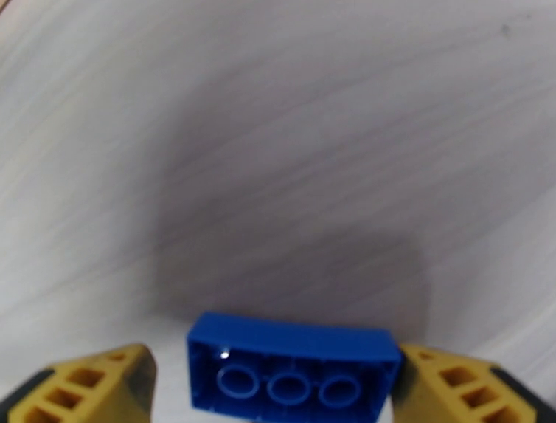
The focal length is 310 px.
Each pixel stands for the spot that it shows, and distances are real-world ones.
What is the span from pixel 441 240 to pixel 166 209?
9.3cm

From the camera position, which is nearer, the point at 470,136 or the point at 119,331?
the point at 470,136

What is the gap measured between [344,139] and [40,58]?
14.4cm

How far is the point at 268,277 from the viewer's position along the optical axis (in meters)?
0.10

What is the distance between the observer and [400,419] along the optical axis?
0.244 feet

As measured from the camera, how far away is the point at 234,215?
97 mm

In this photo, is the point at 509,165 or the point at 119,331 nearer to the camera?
the point at 509,165

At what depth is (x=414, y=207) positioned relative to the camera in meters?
0.09

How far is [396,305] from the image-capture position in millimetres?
96

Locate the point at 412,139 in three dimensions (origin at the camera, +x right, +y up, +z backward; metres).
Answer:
(0.042, 0.022, -0.088)

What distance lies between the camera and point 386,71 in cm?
8.6

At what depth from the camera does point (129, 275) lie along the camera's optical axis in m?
0.10

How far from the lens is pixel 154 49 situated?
0.09 meters

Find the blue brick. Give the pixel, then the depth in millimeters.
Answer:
(293,369), 82 millimeters

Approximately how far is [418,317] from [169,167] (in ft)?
0.33

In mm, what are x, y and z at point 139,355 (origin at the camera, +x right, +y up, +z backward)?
(-42, -44, -79)

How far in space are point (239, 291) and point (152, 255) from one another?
0.03 m
